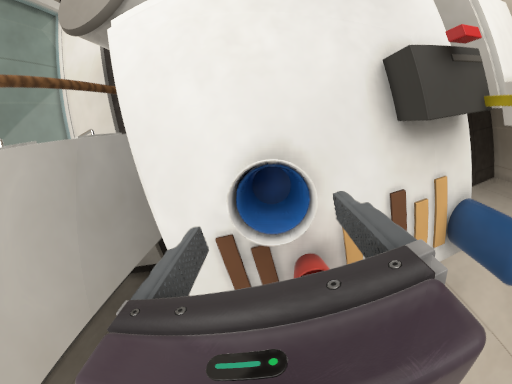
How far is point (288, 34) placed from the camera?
0.903 ft

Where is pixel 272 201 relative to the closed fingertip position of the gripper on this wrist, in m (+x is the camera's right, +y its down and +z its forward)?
(0.014, -0.012, 0.149)

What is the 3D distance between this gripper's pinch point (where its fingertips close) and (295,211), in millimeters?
107

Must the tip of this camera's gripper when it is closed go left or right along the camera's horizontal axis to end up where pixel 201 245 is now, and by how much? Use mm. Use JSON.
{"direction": "left", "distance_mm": 54}

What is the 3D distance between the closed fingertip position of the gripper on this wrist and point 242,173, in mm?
78

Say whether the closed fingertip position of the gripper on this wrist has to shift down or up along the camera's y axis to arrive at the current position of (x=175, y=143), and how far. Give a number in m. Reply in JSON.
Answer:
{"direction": "up", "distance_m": 0.098}

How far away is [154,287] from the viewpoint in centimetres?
10.6

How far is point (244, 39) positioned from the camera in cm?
28.0

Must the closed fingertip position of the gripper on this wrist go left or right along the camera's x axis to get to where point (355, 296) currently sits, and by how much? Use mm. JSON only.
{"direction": "right", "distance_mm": 17}

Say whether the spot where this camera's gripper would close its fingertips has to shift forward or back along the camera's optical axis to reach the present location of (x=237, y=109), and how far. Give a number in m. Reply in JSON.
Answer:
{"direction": "forward", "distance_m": 0.124}

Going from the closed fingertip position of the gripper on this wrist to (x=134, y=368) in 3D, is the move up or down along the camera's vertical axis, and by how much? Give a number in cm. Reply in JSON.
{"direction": "down", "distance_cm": 2.2}

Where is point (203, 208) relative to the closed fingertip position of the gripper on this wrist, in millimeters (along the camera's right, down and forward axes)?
(-91, 0, 164)

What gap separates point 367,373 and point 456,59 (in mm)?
369

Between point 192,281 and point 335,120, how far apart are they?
0.278 metres

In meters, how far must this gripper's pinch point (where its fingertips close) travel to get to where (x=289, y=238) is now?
0.087

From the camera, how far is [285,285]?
0.069m

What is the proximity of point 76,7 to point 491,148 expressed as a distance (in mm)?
2536

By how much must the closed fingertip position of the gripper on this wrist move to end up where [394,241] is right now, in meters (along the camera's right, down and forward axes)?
(0.051, -0.004, -0.097)

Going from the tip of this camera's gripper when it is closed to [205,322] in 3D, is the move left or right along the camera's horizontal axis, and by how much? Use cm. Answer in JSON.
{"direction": "left", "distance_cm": 2.5}

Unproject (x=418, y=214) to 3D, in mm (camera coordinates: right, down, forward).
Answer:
(281, 39, 327)
